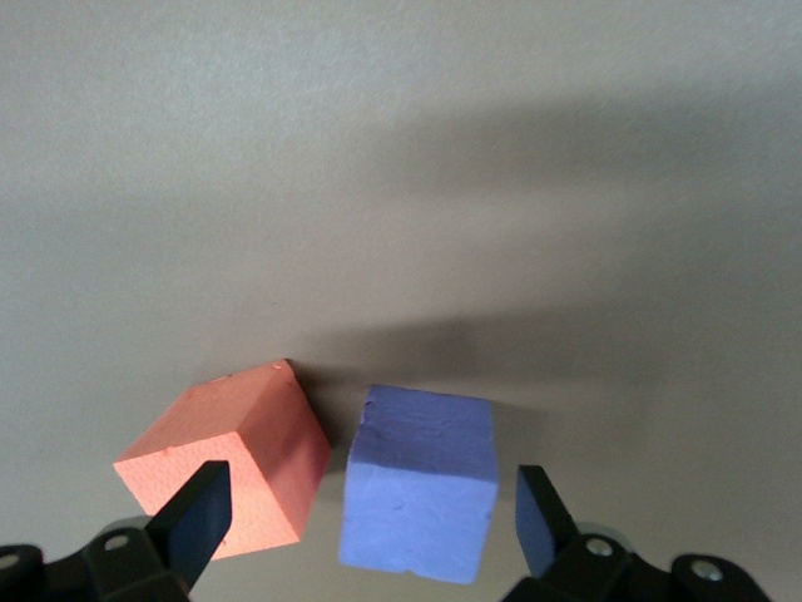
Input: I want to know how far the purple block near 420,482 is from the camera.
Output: Somewhere near 19.2 centimeters.
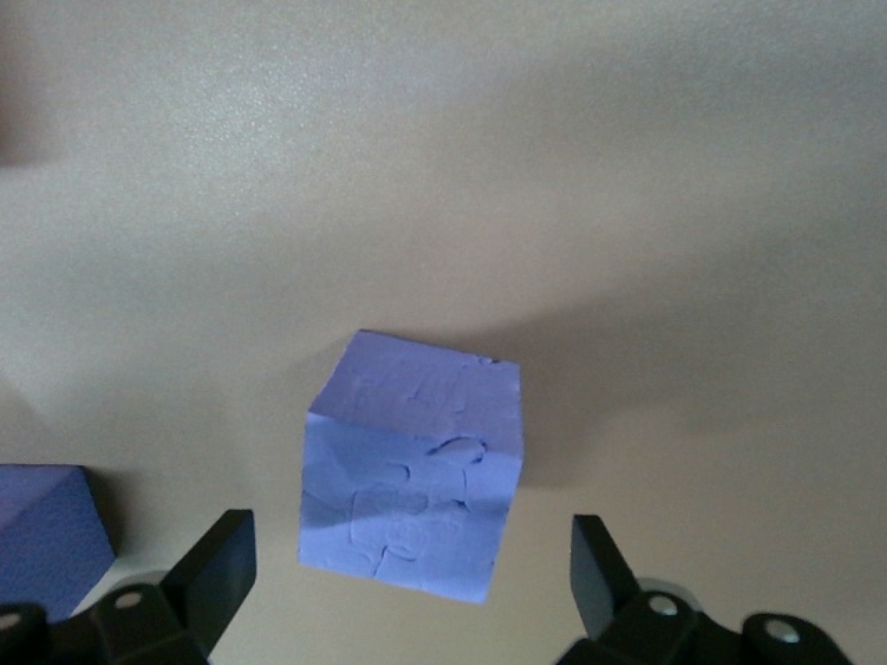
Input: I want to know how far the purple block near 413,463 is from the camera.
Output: Somewhere near 14.8 centimeters.
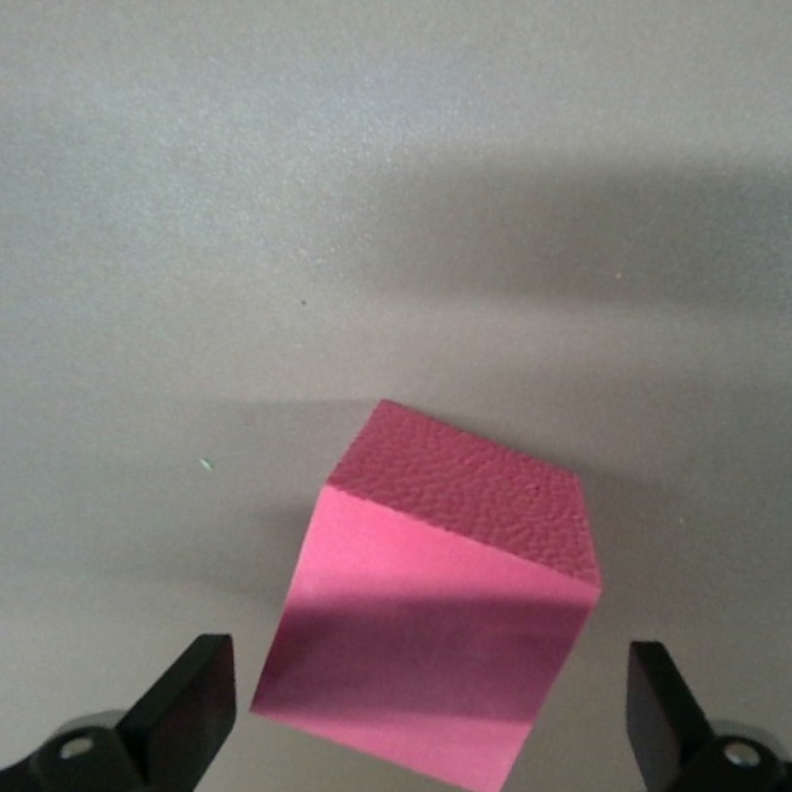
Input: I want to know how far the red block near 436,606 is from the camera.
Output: Somewhere near 13.8 centimeters.
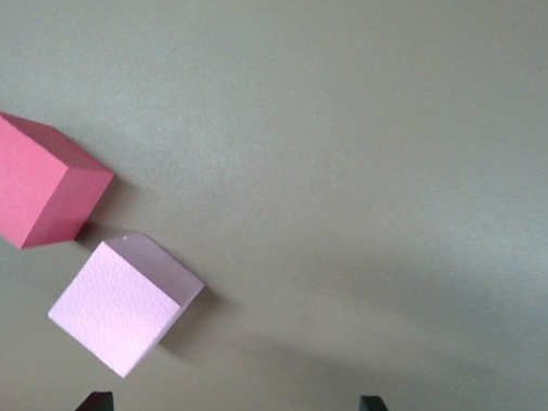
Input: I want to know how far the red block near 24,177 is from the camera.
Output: Somewhere near 24.4 centimeters.
